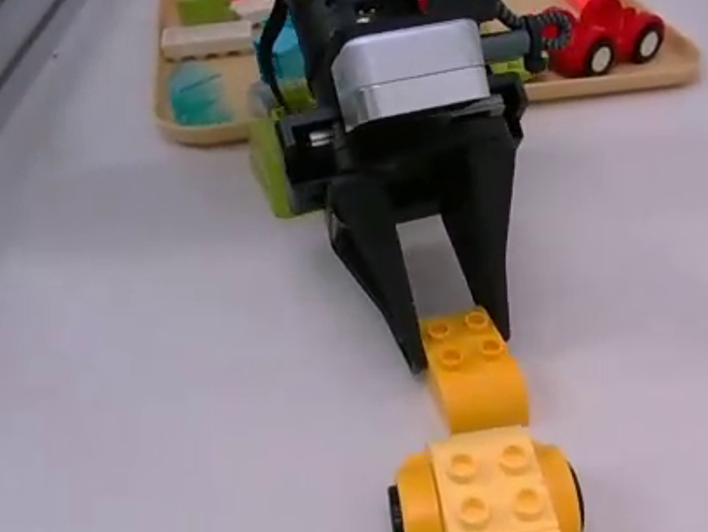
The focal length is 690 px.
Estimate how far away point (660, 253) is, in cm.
34.7
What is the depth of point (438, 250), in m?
0.35
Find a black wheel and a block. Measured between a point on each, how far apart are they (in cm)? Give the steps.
Black wheel: pixel (651, 39), depth ~ 48.9 cm
Block: pixel (476, 382), depth ~ 25.8 cm
Gap in the image plane ~ 27.6 cm
Depth gap = 48.9 - 25.8 = 23.1 cm
Straight-line distance = sqrt(gap in the image plane**2 + depth gap**2) = sqrt(27.6**2 + 23.1**2) = 36.0 cm
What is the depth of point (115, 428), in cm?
26.8
